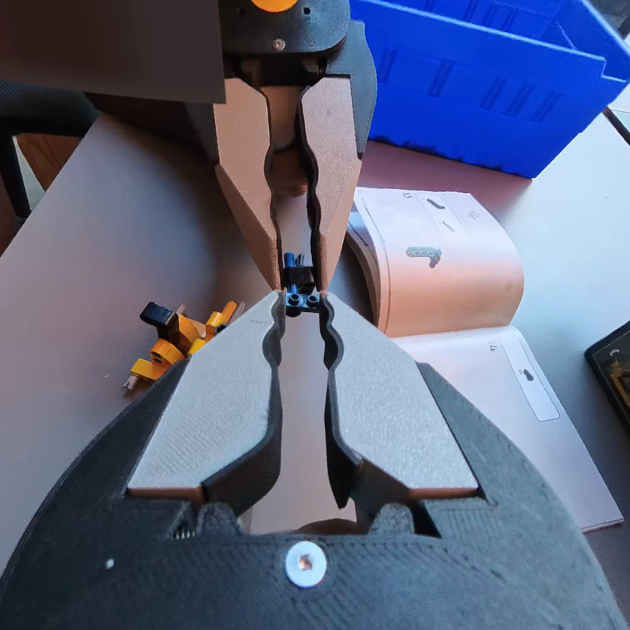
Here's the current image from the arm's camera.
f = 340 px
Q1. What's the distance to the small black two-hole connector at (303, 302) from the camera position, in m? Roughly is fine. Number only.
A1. 0.15

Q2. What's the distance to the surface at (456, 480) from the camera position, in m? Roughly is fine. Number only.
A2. 0.07

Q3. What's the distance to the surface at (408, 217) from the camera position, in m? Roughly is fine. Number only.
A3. 0.23

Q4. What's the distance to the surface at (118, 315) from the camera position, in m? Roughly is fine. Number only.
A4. 0.20

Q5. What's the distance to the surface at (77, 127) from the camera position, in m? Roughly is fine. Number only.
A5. 0.37

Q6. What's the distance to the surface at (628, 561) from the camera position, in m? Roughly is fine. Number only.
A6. 0.17

